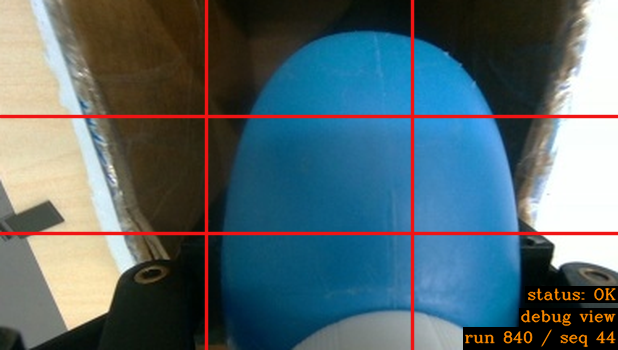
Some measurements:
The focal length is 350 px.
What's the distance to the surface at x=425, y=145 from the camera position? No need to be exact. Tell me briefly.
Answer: Looks like 3 in.
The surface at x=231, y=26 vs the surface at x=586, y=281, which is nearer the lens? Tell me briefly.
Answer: That would be the surface at x=586, y=281.
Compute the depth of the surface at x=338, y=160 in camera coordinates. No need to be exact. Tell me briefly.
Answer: Around 3 in.
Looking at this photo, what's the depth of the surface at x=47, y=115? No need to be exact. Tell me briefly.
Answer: Looks like 10 in.
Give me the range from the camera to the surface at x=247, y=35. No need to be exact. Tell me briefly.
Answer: Depth: 9 in.
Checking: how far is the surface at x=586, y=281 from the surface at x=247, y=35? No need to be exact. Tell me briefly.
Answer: Estimated: 8 in.
